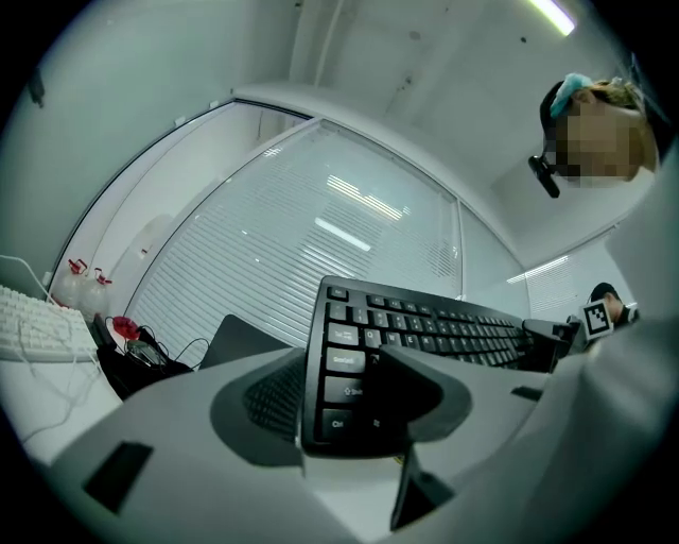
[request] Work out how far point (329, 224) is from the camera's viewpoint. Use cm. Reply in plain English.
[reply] 60.9cm from the camera.
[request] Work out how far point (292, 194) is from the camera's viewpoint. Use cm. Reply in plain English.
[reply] 61.1cm from the camera.
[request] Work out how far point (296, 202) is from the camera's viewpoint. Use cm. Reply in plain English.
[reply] 60.3cm from the camera.
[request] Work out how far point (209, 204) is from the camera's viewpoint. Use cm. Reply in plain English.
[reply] 48.5cm from the camera.
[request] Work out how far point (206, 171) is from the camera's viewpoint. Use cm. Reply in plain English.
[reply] 57.0cm from the camera.
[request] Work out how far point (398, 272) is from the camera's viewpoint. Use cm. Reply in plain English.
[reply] 62.4cm from the camera.
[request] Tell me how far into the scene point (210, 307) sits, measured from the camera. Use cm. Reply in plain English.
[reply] Somewhere near 38.5cm.
